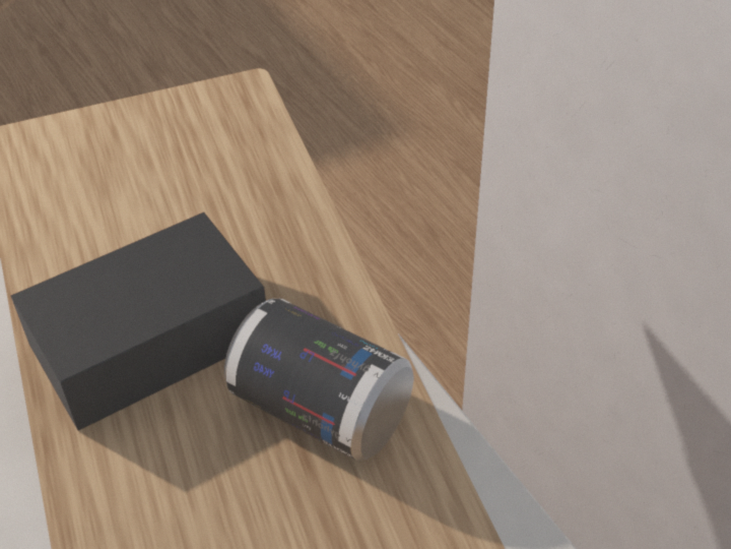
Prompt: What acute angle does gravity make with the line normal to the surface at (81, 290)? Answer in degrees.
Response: 0

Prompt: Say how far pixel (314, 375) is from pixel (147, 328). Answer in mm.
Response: 128

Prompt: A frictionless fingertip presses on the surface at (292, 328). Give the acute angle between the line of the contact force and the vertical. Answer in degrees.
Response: 3

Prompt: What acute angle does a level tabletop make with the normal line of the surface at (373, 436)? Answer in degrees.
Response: 0

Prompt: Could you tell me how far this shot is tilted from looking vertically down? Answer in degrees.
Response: 43

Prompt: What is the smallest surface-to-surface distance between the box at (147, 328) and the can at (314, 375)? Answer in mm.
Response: 15

